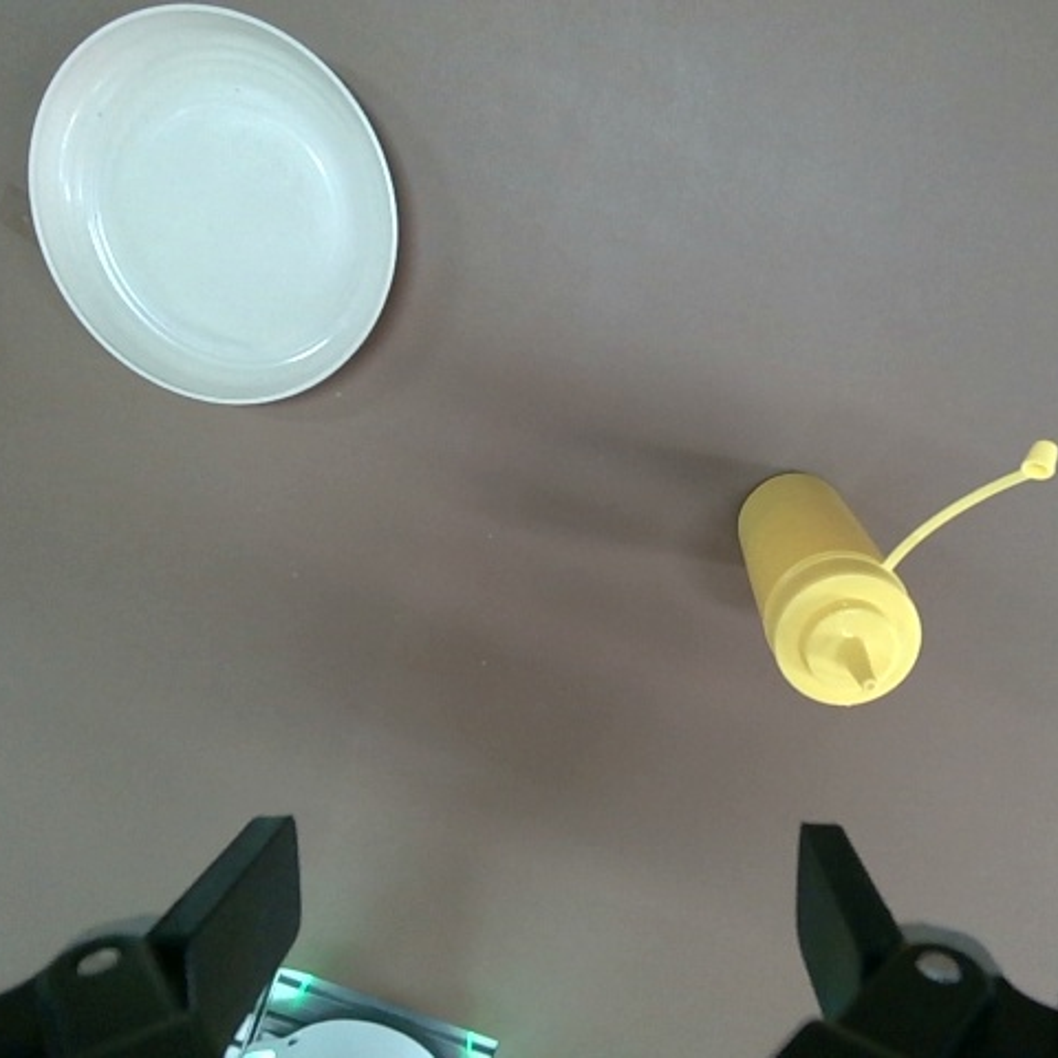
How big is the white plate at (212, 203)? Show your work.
Real size ≈ 20.0 cm
Edge pixels: (87, 330), (338, 79)
Size in pixels = √((338 - 87)² + (330 - 79)²) = 355 px
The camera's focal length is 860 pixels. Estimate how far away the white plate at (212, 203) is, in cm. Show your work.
Depth = focal length × real size / size in pixels = 860 × 20.0 / 355 = 48.5 cm
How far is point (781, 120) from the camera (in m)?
0.44
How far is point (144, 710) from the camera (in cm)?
57.8
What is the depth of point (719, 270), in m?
0.47
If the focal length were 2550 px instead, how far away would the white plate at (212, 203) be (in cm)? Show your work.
Depth = focal length × real size / size in pixels = 2550 × 20.0 / 355 = 143.7 cm
